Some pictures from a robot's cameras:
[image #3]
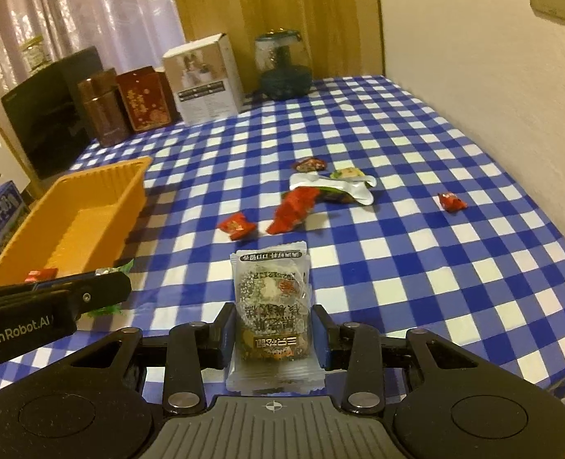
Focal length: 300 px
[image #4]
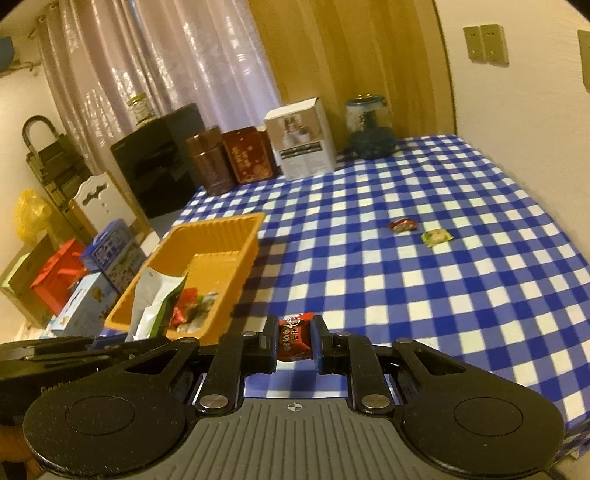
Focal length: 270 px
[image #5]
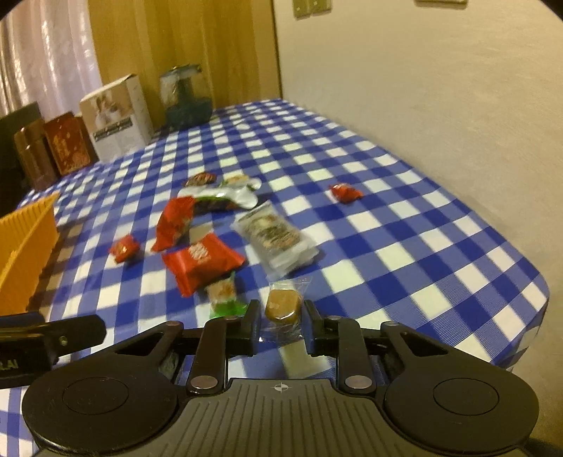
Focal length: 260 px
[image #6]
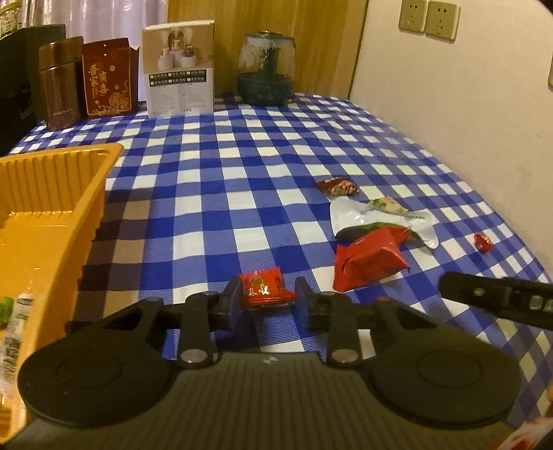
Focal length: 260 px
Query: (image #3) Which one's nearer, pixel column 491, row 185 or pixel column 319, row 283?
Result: pixel column 319, row 283
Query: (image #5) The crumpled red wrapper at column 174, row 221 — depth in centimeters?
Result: 23.9
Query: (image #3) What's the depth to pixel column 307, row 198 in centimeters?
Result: 33.0
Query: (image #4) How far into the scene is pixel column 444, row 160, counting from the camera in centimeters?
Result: 58.1
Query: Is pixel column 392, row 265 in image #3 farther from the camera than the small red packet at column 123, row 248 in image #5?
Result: yep
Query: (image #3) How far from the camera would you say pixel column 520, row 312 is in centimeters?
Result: 21.6
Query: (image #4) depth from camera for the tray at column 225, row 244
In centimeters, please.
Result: 53.1
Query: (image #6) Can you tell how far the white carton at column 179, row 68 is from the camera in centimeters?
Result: 39.5
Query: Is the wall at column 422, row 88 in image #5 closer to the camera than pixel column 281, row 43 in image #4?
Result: yep
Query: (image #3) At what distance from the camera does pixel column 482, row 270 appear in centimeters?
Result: 26.2
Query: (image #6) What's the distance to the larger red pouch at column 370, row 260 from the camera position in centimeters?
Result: 17.9
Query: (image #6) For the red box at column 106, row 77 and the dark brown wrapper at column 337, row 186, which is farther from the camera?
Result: red box
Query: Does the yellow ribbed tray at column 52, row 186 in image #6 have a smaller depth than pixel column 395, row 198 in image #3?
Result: yep
